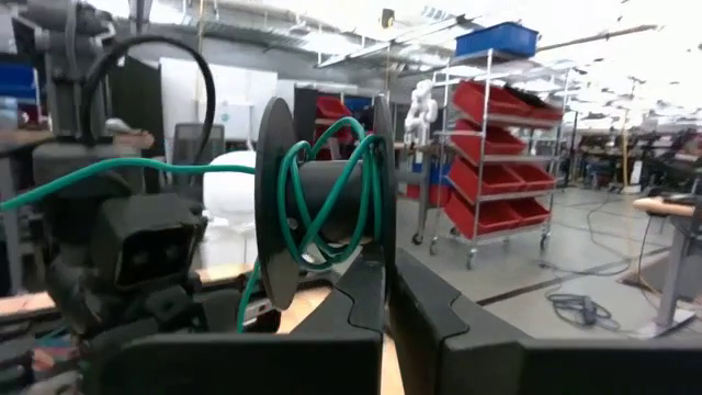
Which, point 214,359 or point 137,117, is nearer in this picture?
point 214,359

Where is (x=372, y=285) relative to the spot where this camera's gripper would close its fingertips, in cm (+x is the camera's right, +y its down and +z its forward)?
(-0.6, 0.0, -3.3)

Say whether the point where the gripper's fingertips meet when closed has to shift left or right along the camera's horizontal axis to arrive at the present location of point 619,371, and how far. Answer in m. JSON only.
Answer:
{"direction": "right", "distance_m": 0.017}

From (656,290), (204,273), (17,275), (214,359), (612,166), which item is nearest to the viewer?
(214,359)

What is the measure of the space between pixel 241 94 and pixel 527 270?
12.106 feet

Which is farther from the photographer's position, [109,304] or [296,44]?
[296,44]

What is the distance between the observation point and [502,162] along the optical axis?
3174 millimetres

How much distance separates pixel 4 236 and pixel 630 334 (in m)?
3.490

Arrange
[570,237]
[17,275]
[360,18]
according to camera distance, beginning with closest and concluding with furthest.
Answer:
[17,275] < [570,237] < [360,18]

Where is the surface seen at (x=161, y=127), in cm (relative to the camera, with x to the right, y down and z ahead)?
(-207.5, -77.6, 382.5)

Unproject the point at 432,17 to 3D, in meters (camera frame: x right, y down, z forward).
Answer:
(1.037, -2.365, 4.572)

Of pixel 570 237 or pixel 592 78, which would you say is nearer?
pixel 570 237

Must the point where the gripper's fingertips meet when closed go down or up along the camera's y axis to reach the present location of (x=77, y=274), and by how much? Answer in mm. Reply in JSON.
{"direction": "down", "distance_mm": 33}

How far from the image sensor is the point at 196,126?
3.570 metres

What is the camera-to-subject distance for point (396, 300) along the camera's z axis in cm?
8.7

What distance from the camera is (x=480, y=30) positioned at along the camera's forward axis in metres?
2.847

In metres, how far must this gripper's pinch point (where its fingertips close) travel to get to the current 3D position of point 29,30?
0.417

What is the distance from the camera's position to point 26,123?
2745 millimetres

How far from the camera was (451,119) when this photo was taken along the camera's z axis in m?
3.342

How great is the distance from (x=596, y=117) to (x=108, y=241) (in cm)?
627.7

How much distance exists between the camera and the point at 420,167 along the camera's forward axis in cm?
368.6

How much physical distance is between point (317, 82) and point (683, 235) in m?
4.702

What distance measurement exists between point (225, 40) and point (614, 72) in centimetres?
545.6

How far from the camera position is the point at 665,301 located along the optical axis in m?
2.089

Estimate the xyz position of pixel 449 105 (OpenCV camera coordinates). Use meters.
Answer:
(0.912, -0.884, 3.349)

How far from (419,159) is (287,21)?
9.209 ft

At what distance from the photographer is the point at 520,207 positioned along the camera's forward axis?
341.8 centimetres
